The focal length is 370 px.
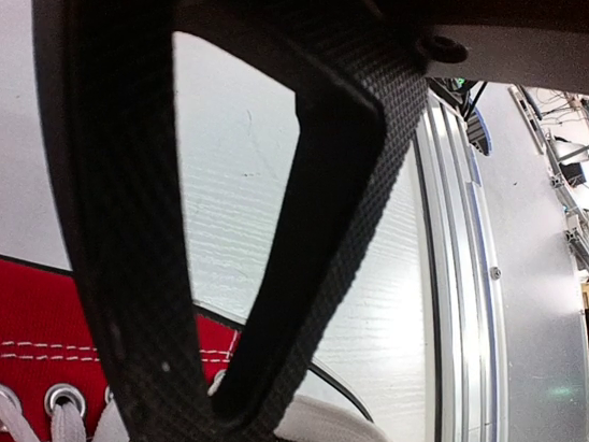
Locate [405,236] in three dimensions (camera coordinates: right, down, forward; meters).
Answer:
(0.074, 0.010, 0.237)

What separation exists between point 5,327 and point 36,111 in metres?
0.100

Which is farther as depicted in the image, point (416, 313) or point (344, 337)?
point (416, 313)

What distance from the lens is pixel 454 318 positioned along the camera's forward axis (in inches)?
8.93

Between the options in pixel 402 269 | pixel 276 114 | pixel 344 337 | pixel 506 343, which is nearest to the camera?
pixel 344 337

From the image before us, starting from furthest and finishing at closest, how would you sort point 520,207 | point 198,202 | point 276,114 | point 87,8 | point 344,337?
1. point 520,207
2. point 276,114
3. point 344,337
4. point 198,202
5. point 87,8

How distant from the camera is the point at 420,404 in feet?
0.647

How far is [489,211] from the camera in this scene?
31.9 centimetres

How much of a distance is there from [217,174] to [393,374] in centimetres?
14.5

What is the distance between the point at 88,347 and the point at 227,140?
12.2 cm

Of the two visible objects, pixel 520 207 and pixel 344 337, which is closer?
pixel 344 337

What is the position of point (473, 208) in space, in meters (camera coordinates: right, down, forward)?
(0.156, -0.011, 0.293)

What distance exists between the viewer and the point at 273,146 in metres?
0.189

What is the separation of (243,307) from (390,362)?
98mm

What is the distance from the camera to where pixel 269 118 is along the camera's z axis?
194 mm

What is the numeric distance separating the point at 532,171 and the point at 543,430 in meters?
0.398

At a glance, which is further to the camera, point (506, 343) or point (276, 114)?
point (506, 343)

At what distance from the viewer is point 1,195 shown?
0.332 feet

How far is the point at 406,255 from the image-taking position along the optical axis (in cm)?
23.1

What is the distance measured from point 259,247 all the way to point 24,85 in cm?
12.7

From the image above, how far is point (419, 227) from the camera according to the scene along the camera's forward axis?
252mm

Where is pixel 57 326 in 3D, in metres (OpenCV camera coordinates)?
(-0.053, 0.024, 0.068)

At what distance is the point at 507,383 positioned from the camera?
0.251 metres
